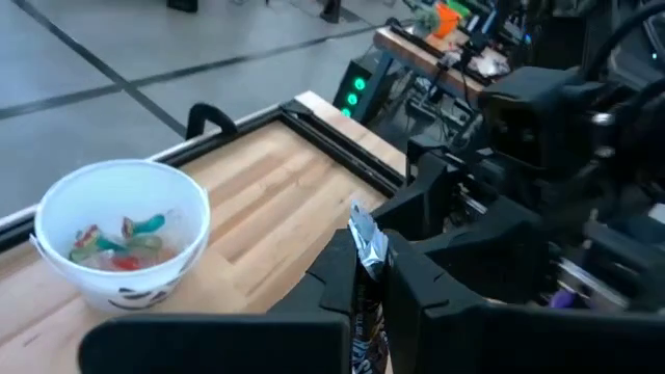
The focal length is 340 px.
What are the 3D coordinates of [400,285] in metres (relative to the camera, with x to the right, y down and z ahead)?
(0.015, 0.022, 0.078)

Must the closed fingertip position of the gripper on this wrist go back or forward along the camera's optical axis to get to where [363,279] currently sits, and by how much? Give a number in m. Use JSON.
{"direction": "back", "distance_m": 0.019}

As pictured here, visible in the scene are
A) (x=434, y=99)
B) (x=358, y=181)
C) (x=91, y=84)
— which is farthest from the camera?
(x=434, y=99)

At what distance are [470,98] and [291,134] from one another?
1080 mm

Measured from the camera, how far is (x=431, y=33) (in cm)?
176.8

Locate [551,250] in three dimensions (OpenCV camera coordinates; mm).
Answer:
(108, 31, 167)

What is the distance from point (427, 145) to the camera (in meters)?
0.258

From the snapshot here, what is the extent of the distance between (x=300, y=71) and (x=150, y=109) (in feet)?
4.809

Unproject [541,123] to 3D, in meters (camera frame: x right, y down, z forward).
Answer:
(0.107, -0.035, 0.173)

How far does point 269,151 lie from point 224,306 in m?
0.330

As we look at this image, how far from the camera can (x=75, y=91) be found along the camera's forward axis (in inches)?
72.00

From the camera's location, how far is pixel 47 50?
6.509ft

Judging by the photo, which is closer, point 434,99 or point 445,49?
point 445,49

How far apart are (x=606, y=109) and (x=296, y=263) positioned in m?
0.408

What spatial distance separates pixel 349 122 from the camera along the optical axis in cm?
85.4

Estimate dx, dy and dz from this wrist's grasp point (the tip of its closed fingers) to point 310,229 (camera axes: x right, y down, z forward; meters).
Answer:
(-0.051, 0.046, 0.447)

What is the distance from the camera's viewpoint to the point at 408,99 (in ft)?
9.204

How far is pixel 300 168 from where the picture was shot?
2.156 feet

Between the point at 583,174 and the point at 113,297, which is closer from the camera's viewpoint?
the point at 583,174

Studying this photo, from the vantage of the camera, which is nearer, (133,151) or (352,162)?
(352,162)

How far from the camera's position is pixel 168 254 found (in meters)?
0.399

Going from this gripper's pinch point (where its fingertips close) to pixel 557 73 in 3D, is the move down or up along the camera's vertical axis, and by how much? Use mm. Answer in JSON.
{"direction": "up", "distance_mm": 84}

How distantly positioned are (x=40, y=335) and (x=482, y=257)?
41.5cm

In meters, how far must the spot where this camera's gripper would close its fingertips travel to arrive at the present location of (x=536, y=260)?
0.106

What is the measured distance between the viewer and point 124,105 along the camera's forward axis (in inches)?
74.45

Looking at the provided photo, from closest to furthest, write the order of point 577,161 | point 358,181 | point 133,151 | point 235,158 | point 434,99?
point 577,161
point 235,158
point 358,181
point 133,151
point 434,99

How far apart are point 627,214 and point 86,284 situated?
0.420 meters
